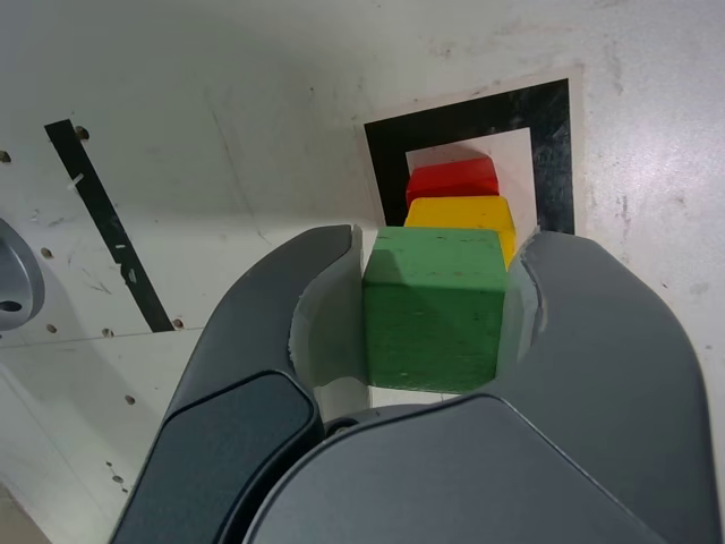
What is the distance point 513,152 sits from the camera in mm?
218

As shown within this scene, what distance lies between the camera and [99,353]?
0.346m

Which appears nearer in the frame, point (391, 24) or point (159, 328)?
point (391, 24)

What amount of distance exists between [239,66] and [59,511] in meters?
0.512

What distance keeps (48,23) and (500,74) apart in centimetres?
23.8

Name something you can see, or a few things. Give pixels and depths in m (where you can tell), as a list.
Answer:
- yellow cube [463, 213]
- red cube [453, 179]: 0.199 m
- green cube [433, 308]

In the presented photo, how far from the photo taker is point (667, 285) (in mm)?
233

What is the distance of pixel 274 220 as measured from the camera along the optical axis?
0.858ft

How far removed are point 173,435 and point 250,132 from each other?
203 millimetres

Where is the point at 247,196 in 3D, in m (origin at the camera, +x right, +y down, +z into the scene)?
(-0.065, -0.044, 0.258)

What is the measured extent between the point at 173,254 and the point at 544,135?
0.754 ft

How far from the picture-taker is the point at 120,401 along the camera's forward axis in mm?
368

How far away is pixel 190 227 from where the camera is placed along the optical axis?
10.84 inches

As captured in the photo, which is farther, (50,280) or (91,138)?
(50,280)

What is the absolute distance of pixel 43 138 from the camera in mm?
267

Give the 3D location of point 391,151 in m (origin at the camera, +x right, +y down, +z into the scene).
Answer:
(0.017, -0.063, 0.229)

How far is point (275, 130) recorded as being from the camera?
0.237 m

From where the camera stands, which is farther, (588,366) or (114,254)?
(114,254)
